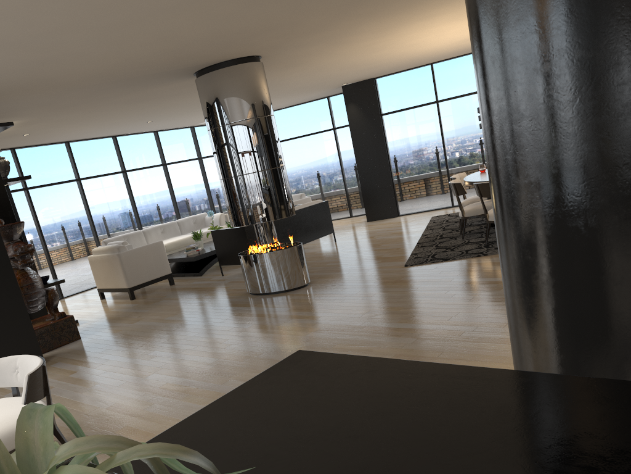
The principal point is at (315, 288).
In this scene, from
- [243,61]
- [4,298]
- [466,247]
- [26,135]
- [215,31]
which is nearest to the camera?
[215,31]

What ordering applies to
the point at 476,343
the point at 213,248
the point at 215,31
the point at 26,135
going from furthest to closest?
the point at 213,248, the point at 26,135, the point at 215,31, the point at 476,343

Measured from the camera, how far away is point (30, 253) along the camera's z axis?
6245 mm

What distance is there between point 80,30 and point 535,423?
430 centimetres

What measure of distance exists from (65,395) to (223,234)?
13.7 feet

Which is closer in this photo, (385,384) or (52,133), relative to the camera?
(385,384)

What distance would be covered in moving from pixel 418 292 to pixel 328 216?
4.32m

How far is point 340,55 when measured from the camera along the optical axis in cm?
728

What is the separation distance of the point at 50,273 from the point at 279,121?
6.03 metres

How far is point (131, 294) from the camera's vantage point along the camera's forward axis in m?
8.35

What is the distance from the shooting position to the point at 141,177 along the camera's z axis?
11.3 meters

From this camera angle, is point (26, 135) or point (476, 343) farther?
point (26, 135)

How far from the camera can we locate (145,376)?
4728 mm

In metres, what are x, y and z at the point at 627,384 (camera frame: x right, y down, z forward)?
(0.49, 0.15, 0.85)

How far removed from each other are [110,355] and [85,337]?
1.23 m

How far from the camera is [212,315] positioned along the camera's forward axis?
6.35 meters

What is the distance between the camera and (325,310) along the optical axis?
18.2ft

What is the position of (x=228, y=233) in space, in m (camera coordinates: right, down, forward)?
(-1.34, -0.85, 8.33)

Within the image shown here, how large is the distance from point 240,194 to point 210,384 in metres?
2.93

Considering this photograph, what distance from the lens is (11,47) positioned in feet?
13.1

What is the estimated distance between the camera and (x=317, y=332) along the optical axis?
16.1ft

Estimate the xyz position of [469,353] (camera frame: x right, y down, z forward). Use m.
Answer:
(1.06, 0.45, 3.75)

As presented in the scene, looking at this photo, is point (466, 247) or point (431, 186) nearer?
point (466, 247)
